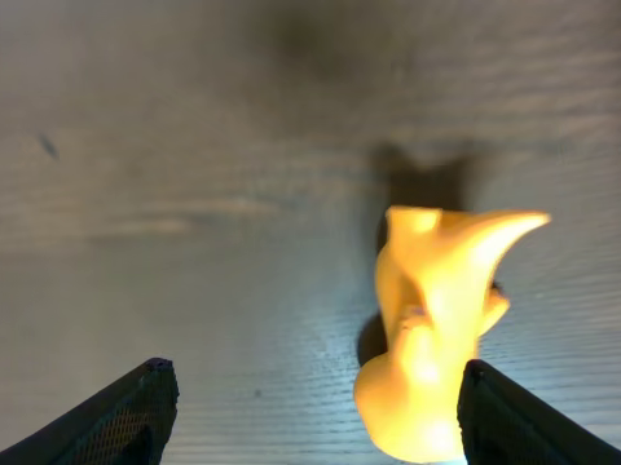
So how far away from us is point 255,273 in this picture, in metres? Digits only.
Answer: 0.272
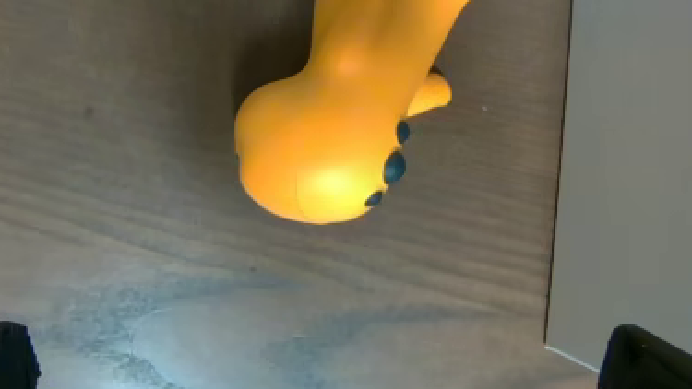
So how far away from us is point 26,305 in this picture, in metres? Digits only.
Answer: 0.260
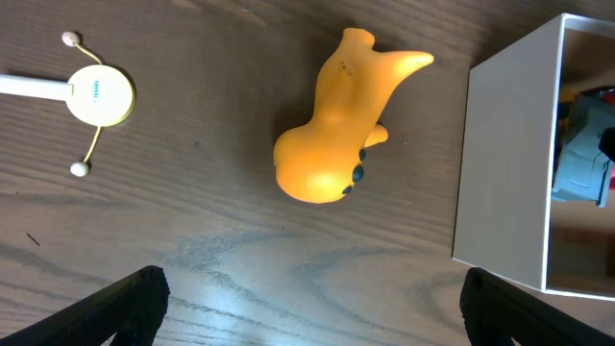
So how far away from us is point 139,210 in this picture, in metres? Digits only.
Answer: 0.261
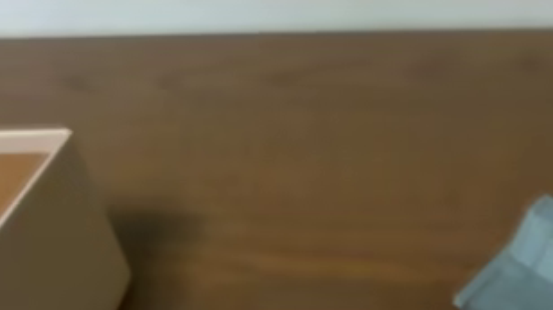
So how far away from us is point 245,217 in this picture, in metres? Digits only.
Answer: 0.382
